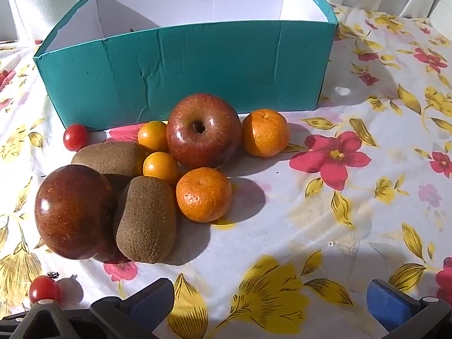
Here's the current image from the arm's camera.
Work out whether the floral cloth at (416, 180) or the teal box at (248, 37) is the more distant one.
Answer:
floral cloth
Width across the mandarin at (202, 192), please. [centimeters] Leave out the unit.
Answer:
4.3
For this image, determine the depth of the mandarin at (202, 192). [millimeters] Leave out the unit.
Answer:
211
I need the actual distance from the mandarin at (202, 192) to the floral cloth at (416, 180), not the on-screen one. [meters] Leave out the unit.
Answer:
0.215
